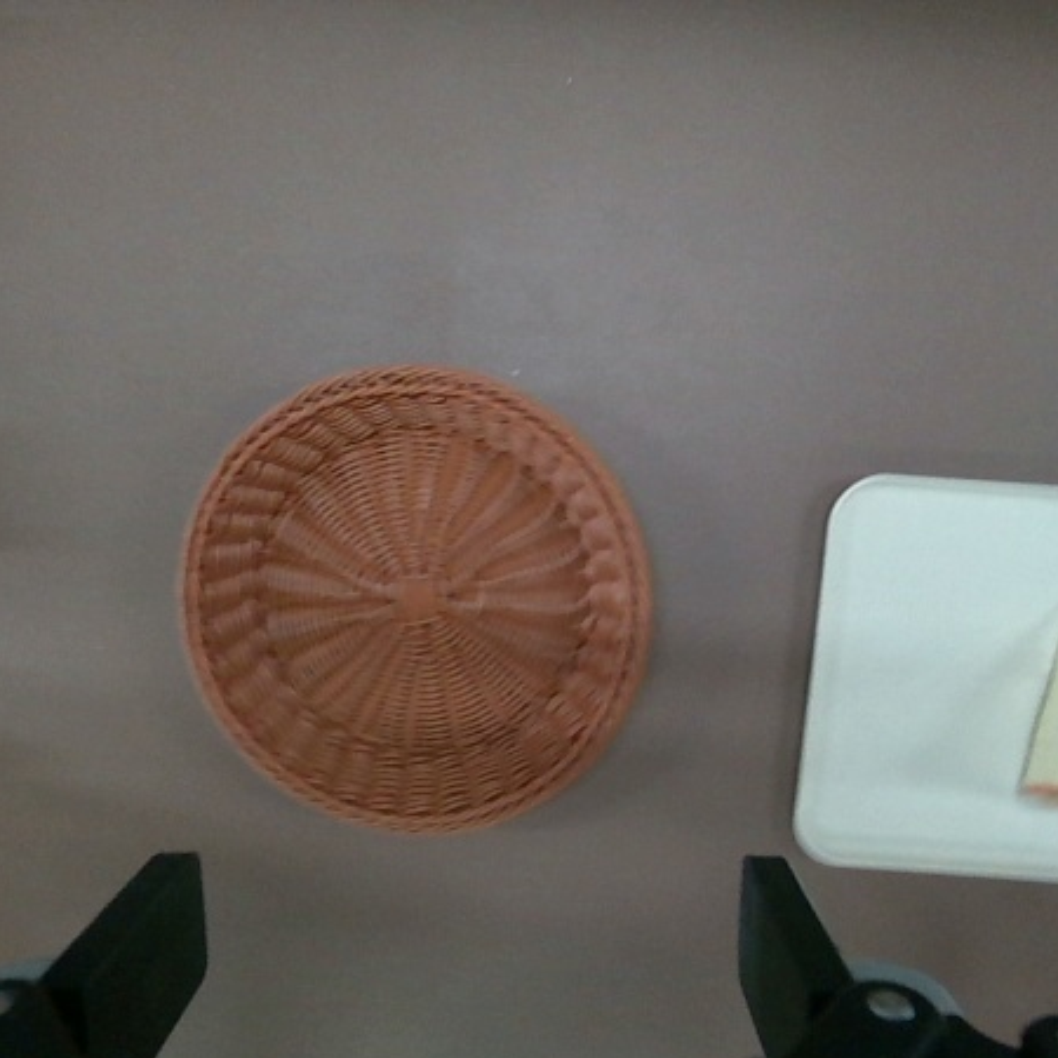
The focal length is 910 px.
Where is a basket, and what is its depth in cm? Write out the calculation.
Position in the image: (417, 577)
Edge pixels: (184, 599), (650, 599)
Size in pixels = 650 - 184 = 466 px
Actual size ≈ 28.8 cm
Distance from the camera = focal length * actual size / size in pixels = 910 * 28.8 / 466 = 56.2 cm
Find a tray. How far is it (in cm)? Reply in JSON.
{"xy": [951, 577], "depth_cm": 59.9}
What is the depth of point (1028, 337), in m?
0.577
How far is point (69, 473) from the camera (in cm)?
61.3
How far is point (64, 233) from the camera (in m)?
0.591
